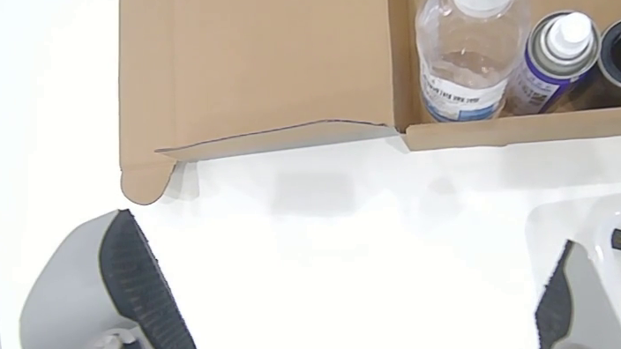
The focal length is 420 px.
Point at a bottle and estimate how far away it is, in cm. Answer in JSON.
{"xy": [473, 22], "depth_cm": 21.1}
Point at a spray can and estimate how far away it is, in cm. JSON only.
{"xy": [563, 45], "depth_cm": 24.5}
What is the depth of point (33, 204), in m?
0.442
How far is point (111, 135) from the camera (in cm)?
42.4
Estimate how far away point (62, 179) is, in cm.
43.5
